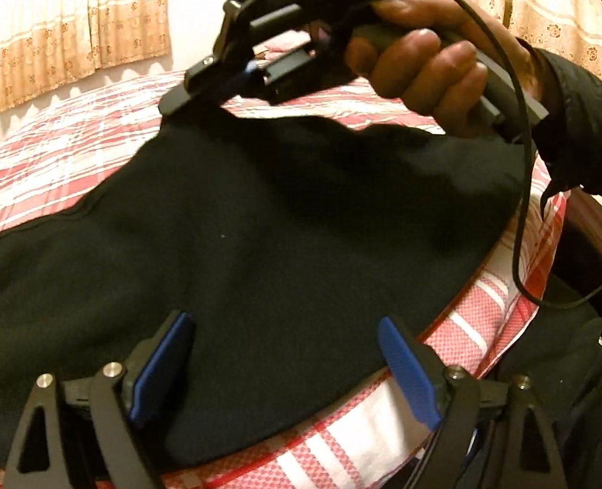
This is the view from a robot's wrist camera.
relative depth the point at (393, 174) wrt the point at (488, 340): 0.067 m
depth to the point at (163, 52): 1.505 m
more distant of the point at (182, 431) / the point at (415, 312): the point at (415, 312)
